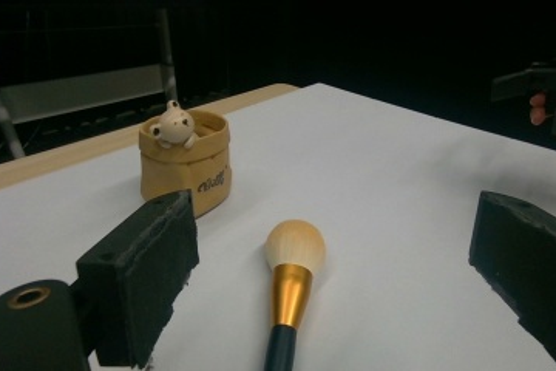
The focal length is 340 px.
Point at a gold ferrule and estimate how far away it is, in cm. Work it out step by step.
Location: (291, 275)
Edge pixels: (286, 324), (294, 264)
Size in the image = √((294 − 286)² + (324 − 264)²) = 61 px
Real size ≈ 4.2 cm
Depth = focal length × real size ÷ size in the image = 340 × 4.2 ÷ 61 = 23.4 cm
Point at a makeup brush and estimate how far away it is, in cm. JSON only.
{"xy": [295, 249], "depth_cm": 24.6}
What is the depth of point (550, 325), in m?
0.074
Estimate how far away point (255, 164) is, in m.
0.405
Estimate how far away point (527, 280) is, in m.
0.080
